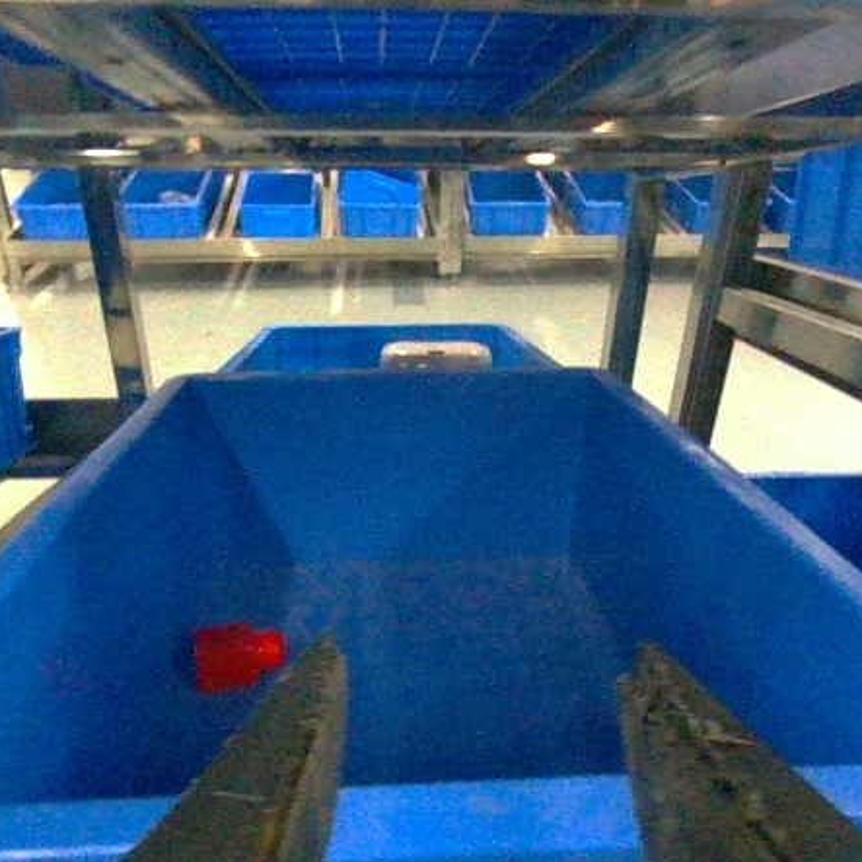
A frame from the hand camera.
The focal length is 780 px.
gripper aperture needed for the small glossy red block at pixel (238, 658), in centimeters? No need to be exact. about 4 cm
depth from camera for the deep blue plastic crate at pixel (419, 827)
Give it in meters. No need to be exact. about 0.18 m
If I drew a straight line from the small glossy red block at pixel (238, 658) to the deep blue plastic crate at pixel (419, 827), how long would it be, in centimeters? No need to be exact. about 35 cm
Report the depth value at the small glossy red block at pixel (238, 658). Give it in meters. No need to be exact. about 0.51 m
